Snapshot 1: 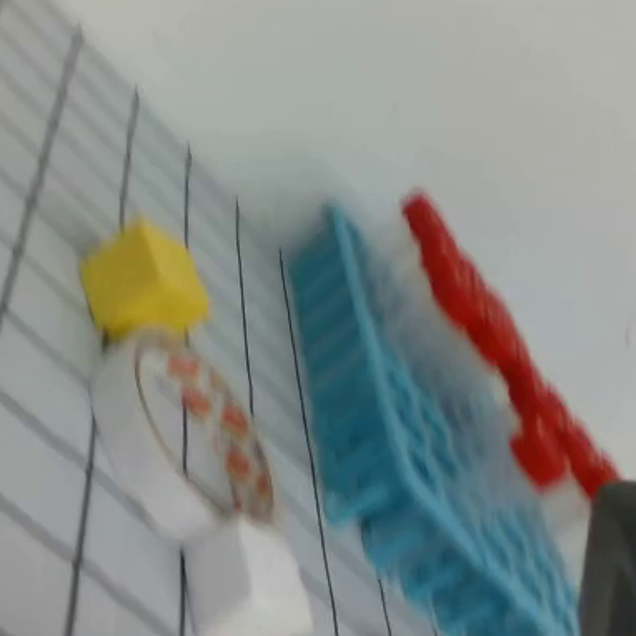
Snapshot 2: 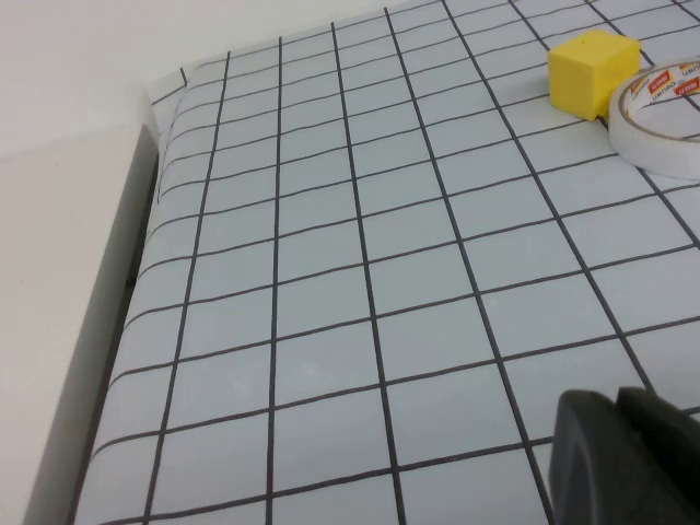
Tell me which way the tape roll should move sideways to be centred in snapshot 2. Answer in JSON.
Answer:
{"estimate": "left"}
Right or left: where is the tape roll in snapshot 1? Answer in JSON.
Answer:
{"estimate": "left"}
